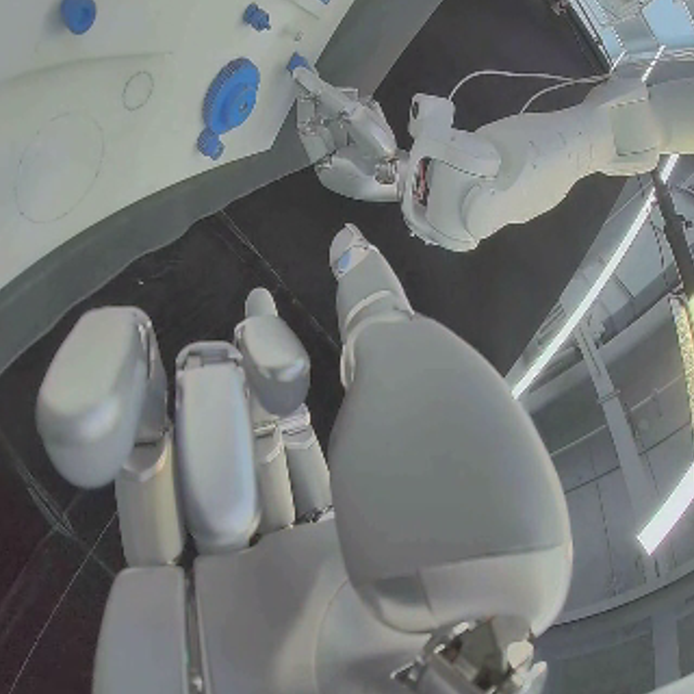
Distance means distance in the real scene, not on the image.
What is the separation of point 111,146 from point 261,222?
0.804 metres

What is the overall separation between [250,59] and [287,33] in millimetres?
49

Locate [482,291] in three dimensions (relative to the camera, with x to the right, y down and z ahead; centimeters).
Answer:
(55.4, -18.1, 111.3)

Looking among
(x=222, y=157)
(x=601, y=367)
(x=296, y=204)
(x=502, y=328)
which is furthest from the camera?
(x=601, y=367)

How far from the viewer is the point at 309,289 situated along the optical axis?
99.8 cm

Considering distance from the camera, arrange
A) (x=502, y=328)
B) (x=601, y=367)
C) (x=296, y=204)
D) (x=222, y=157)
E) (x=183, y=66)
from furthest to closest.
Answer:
(x=601, y=367)
(x=502, y=328)
(x=296, y=204)
(x=222, y=157)
(x=183, y=66)

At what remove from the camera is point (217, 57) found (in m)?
0.175

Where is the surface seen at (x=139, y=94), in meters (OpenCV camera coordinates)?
(-0.137, -0.134, 0.136)

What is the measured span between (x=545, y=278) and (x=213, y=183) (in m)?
1.329

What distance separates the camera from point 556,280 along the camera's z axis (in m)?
1.133

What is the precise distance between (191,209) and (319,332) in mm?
692

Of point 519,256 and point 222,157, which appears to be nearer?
point 222,157

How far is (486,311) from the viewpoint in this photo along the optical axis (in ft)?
3.754

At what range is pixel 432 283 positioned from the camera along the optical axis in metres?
1.076

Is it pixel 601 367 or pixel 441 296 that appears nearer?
pixel 441 296

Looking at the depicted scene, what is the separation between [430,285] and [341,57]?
80.7 cm

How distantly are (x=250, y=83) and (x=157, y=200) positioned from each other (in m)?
0.130

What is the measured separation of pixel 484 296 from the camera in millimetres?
1120

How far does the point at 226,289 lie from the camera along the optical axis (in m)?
0.817

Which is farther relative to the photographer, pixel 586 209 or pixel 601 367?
pixel 601 367

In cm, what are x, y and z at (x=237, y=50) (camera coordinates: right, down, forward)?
(-9.2, -20.0, 18.8)

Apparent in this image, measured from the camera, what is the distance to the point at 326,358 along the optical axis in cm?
96.0

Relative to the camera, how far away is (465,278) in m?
1.088
